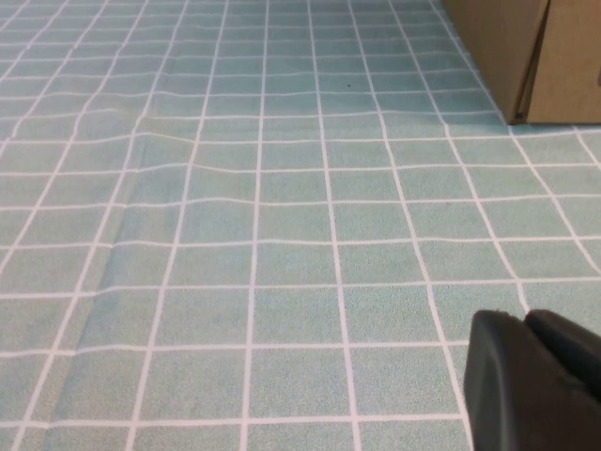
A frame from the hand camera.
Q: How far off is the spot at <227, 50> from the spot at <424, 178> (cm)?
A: approx 26.9 centimeters
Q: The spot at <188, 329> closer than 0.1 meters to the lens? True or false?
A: False.
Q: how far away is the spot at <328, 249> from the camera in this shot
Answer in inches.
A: 13.2 inches or so.
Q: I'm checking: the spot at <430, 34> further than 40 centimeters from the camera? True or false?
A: True.
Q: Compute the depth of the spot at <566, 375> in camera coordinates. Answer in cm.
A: 9.0 centimeters from the camera.
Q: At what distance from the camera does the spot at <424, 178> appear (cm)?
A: That's 39.0 centimeters.
